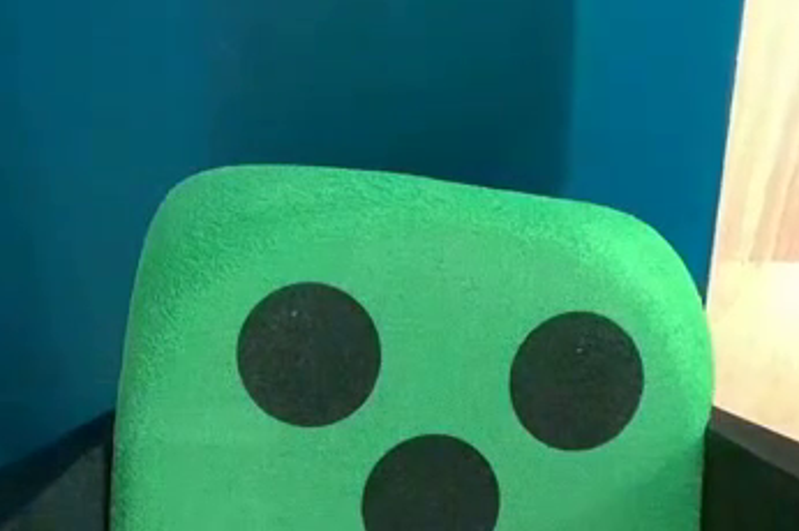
distance, fingertips to the green die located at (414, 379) ... 2.2 cm.
